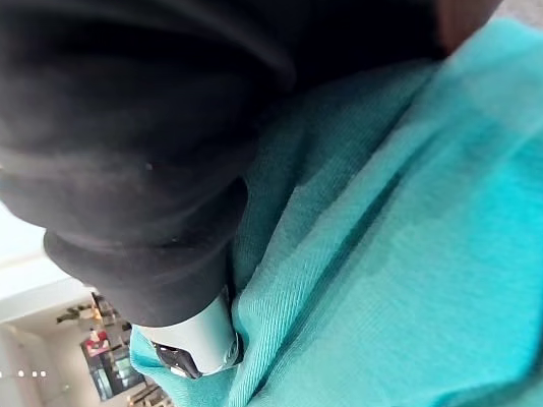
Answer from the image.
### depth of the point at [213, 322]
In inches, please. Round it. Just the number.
3

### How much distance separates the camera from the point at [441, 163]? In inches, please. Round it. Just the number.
3

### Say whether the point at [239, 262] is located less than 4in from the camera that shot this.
yes

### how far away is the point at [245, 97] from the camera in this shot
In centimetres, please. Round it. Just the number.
6

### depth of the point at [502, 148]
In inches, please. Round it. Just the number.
3

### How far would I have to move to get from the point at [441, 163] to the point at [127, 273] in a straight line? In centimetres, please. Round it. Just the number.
7

